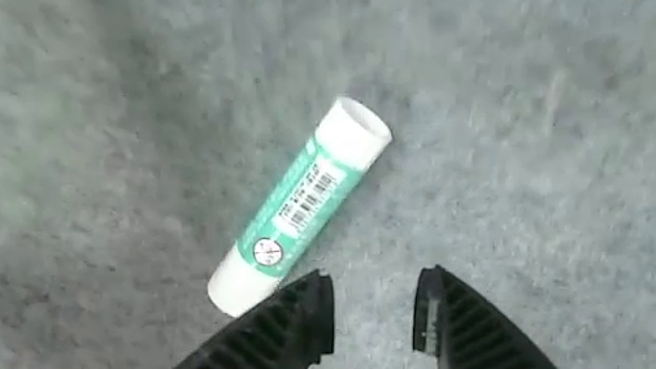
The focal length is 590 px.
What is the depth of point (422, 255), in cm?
20.3
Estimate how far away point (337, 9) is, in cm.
16.5
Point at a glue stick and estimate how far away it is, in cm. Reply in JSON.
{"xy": [302, 204], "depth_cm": 17.9}
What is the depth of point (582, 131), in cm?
17.9
